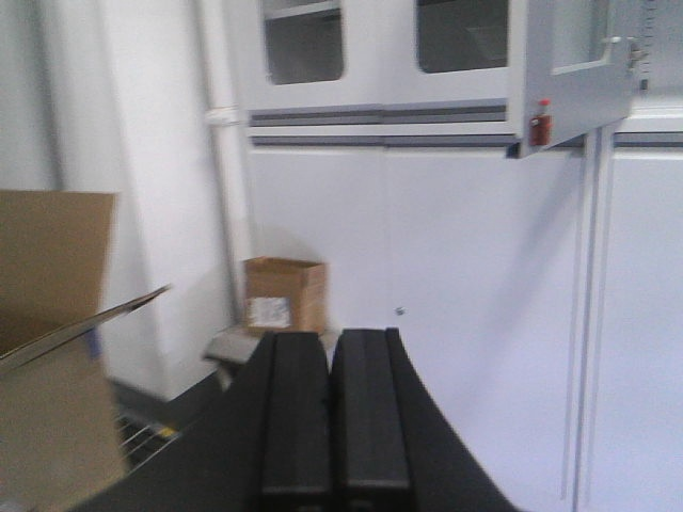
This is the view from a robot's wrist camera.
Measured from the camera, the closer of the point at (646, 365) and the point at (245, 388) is the point at (245, 388).
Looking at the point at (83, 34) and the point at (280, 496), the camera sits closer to the point at (280, 496).
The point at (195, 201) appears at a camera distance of 158.8 cm.
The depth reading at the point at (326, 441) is 8.1 cm.
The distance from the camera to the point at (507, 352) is 117.7 cm.
